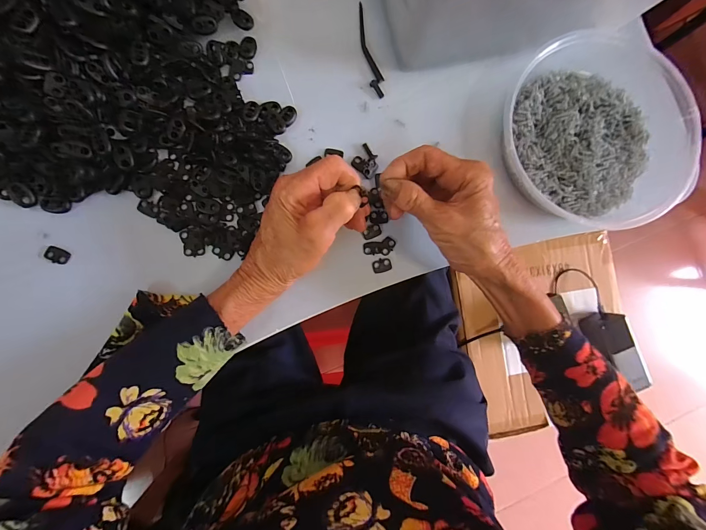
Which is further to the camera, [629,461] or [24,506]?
[629,461]

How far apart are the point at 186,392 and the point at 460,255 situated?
241 mm

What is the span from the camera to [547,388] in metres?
0.287

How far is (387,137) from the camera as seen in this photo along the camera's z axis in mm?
325

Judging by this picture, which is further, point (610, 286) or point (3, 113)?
point (610, 286)

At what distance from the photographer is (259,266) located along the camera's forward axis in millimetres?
246

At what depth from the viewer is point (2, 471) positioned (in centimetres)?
19.7

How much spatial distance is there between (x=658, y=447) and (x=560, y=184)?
23.2 centimetres

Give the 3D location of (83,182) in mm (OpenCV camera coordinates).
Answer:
(-229, -70, 274)

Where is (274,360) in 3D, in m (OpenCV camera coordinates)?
(-0.111, 0.134, 0.453)

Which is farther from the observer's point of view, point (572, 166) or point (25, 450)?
point (572, 166)

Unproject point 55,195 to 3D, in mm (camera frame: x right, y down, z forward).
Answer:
(-252, -59, 273)

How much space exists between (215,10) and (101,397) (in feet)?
1.105

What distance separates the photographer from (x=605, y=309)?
23.58 inches

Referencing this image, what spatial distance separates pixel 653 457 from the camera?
0.248 meters

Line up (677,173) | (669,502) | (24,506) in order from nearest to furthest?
1. (24,506)
2. (669,502)
3. (677,173)

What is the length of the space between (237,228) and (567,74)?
1.201 ft

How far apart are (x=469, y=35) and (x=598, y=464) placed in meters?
0.408

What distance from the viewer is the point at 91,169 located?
272 millimetres

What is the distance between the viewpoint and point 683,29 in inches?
45.35

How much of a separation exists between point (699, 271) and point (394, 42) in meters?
1.577

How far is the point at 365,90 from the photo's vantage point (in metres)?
0.326

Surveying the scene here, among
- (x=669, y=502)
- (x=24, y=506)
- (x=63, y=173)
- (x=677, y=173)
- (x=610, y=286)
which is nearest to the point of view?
(x=24, y=506)
